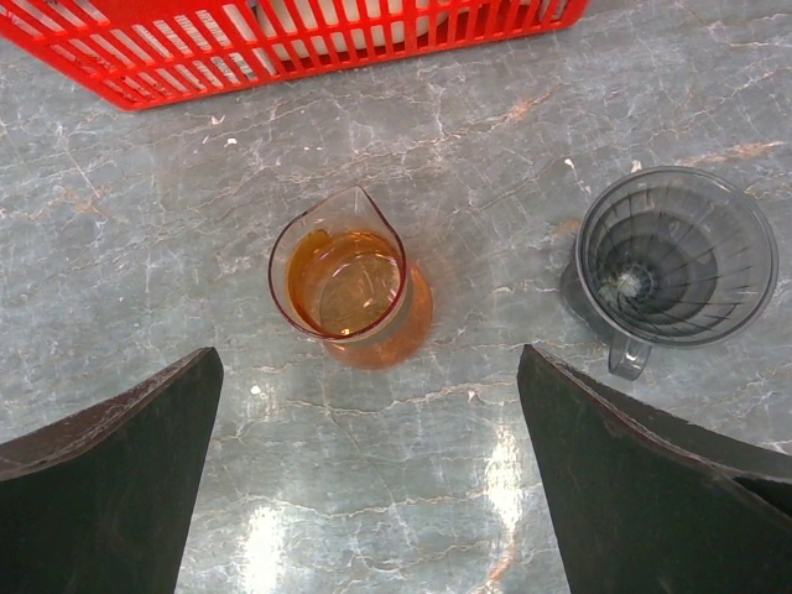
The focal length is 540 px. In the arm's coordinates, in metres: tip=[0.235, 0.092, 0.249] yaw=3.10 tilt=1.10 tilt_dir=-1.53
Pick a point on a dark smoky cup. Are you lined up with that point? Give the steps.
Dark smoky cup: pixel (676, 256)
Spot straight below the gripper: (423, 391)
Offset right in the image ≈ 0.167 m
Offset up in the image ≈ 0.082 m
Image right, in the arm's axes = (cos(yaw), sin(yaw)) = (cos(3.10), sin(3.10)) = (-0.999, 0.042)
Image up, in the arm's axes = (-sin(yaw), cos(yaw)) = (-0.042, -0.999)
Move = offset right · image right + offset up · image up = 0.167 · (-0.999, 0.042) + 0.082 · (-0.042, -0.999) = (-0.170, -0.075) m
Target = tip + move = (0.235, 0.092) + (-0.170, -0.075) = (0.065, 0.017) m
Distance to move = √((-0.170)² + (-0.075)²) = 0.186 m
Lined up (within 0.02 m)? 0.186 ≥ 0.02, so no
